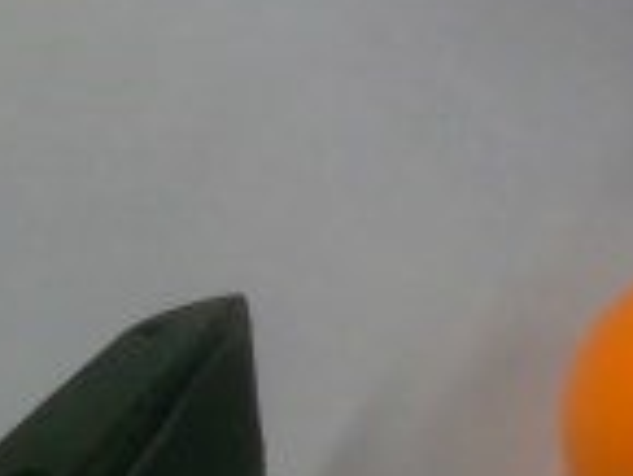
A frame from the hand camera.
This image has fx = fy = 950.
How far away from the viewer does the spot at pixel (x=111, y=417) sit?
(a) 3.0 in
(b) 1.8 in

(a) 3.0 in

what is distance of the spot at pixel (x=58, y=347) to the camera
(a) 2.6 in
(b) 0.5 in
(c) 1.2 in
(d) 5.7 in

(d) 5.7 in

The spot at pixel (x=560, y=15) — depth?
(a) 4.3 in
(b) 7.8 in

(b) 7.8 in

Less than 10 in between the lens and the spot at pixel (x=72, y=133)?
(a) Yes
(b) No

(a) Yes

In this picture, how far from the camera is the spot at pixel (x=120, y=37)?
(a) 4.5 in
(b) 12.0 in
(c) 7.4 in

(c) 7.4 in

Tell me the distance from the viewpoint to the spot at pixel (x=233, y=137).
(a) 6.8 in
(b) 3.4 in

(a) 6.8 in

